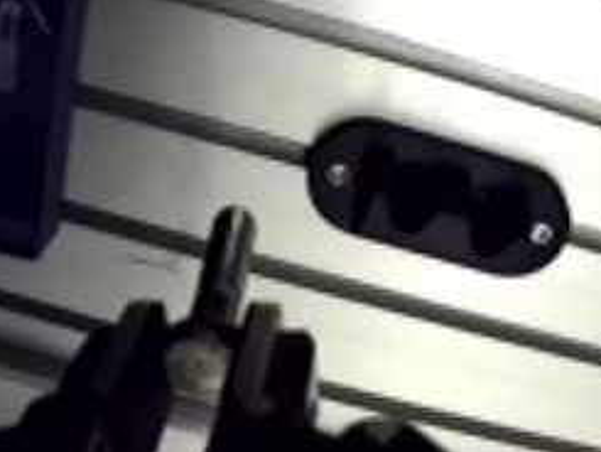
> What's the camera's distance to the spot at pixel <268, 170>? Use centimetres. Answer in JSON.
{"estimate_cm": 36.5}
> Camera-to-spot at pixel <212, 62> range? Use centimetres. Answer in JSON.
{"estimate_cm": 34.9}
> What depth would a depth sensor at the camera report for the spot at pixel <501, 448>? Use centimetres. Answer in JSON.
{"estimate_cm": 41.0}
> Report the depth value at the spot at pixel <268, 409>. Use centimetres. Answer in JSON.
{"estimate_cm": 13.4}
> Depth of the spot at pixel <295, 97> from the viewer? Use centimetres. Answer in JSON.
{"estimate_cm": 35.2}
